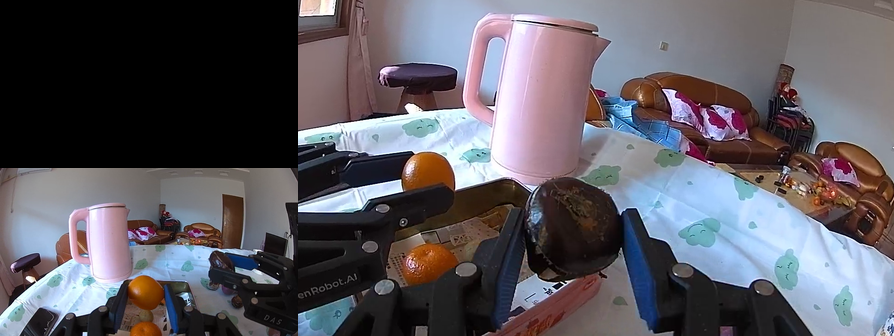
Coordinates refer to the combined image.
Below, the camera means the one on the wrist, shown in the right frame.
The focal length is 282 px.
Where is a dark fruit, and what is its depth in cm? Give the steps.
Position in the image: (572, 234)
Opposite edges: (524, 234), (621, 221)
Size in the image = sqrt((621 - 524)^2 + (234 - 221)^2) = 98 px
Physical size: about 3.8 cm
Depth = focal length * physical size / size in the image = 282 * 3.8 / 98 = 10.9 cm
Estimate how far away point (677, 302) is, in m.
0.07
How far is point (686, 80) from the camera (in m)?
2.75
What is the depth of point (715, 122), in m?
2.45
